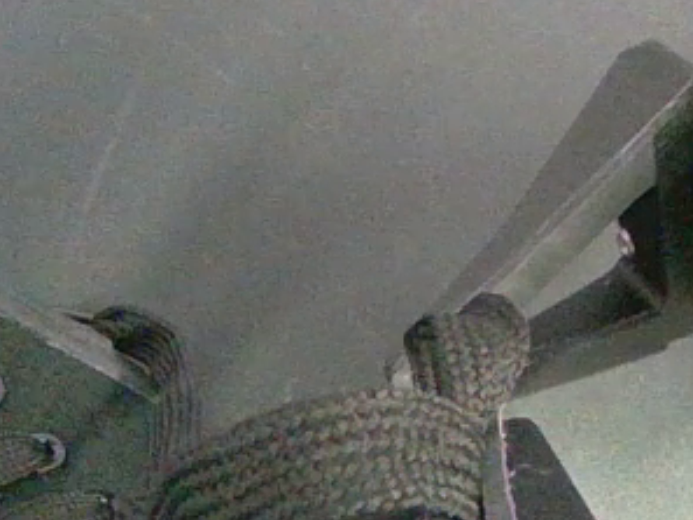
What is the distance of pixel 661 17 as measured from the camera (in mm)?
358

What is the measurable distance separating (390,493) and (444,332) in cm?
3.4

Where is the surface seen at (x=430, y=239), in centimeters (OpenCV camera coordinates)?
(2.6, -0.7, 27.7)

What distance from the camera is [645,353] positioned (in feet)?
0.601

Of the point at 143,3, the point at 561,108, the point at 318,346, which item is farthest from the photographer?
the point at 561,108

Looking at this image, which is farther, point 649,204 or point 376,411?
point 649,204

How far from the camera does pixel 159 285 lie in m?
0.243

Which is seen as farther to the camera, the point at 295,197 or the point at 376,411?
the point at 295,197

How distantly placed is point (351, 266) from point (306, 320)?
0.071ft

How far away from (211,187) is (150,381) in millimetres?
68

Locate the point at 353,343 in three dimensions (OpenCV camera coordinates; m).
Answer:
(0.002, 0.022, 0.256)

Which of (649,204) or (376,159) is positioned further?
(376,159)

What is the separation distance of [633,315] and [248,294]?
108 mm

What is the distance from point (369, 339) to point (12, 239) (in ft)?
0.309

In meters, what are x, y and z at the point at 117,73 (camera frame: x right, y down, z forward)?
(-0.064, -0.053, 0.261)

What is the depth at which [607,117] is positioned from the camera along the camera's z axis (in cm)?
15.7

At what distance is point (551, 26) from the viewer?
0.333 meters

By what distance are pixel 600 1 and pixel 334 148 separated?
14.4cm

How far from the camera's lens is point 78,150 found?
0.816 feet

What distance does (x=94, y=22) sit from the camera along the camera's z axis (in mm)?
265

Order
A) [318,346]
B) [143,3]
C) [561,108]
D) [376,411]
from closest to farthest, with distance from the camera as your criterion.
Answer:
[376,411] → [318,346] → [143,3] → [561,108]

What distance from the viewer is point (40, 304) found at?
0.229 metres

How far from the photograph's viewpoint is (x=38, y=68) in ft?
0.832
